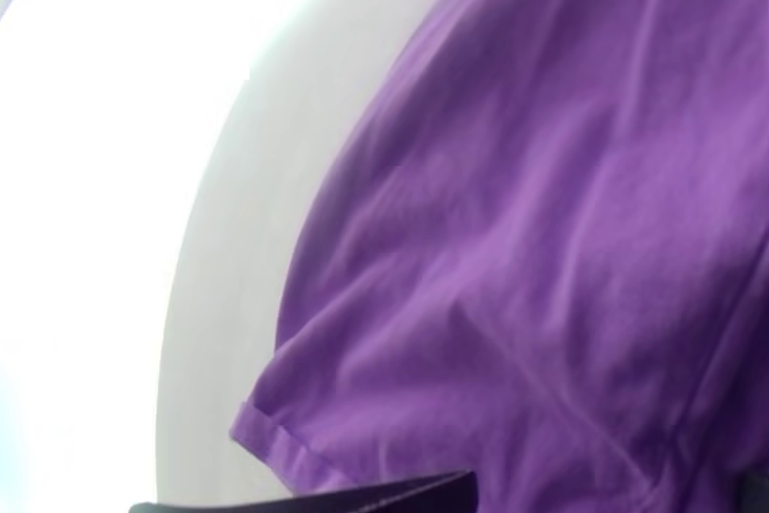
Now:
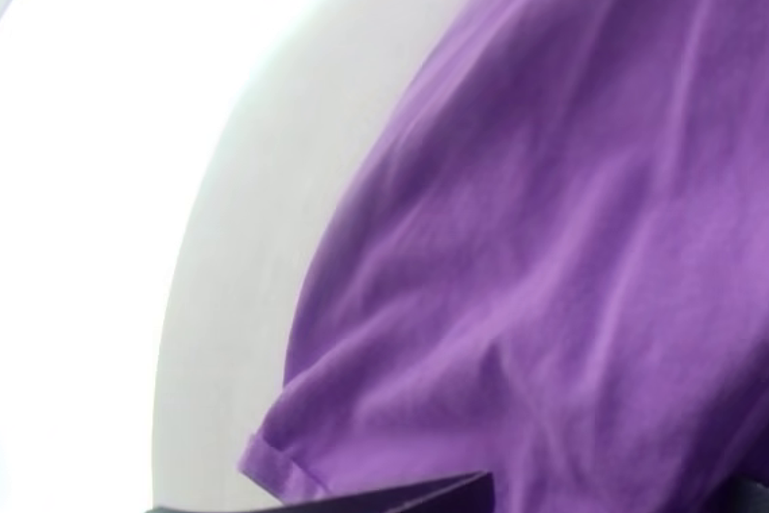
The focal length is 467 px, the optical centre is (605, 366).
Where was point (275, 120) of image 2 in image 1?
[273, 106]
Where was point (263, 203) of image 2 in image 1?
[261, 183]
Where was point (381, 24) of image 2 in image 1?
[372, 11]
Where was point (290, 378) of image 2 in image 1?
[280, 345]
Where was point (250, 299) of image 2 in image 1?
[246, 274]
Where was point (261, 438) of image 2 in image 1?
[251, 404]
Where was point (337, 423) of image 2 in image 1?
[323, 384]
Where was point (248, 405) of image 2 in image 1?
[243, 377]
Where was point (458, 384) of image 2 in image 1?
[424, 329]
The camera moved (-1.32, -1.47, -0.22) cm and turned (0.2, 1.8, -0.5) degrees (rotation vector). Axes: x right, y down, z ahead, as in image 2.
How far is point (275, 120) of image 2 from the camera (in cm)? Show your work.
In image 1: (273, 106)
Lens distortion: too large to triangulate
Estimated depth: about 18.4 cm
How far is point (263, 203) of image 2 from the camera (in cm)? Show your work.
In image 1: (261, 183)
Lens distortion: too large to triangulate
Estimated depth: about 18.1 cm
